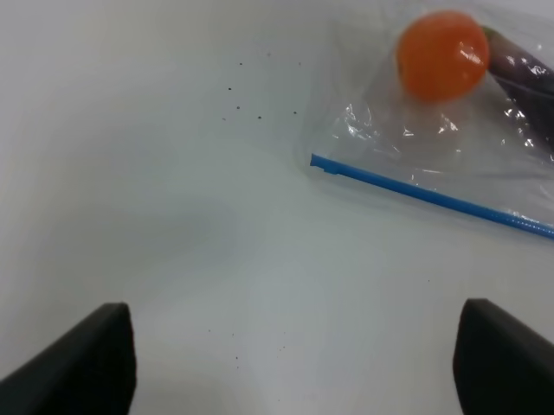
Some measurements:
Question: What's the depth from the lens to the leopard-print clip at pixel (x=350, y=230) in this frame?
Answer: Not in the image.

